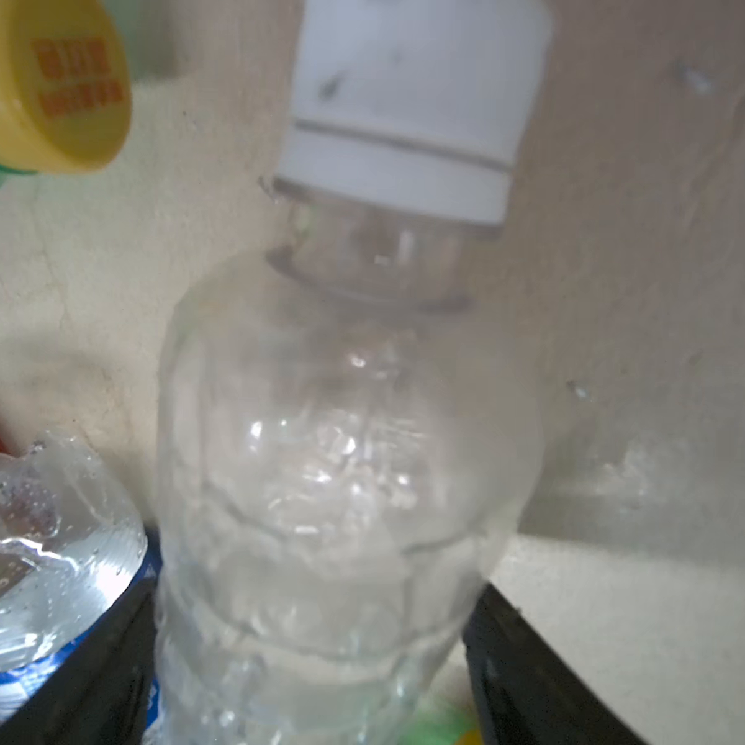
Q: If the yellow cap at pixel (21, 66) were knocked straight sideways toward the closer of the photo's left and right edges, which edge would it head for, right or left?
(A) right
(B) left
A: B
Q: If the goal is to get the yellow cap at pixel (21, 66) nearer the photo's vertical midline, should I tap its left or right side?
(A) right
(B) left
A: B
